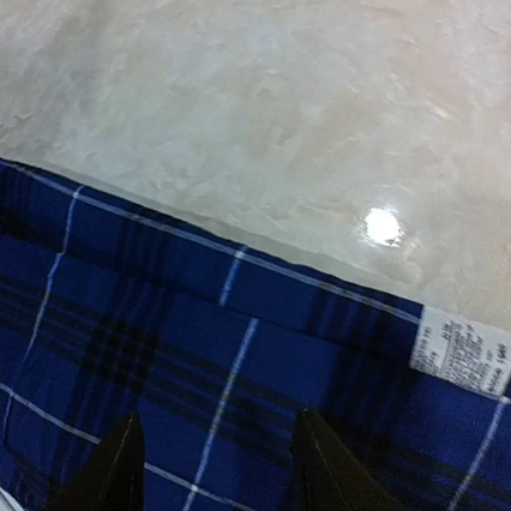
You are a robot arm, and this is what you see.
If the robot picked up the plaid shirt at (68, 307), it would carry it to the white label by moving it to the right in the frame.
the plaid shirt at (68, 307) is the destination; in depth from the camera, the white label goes farther
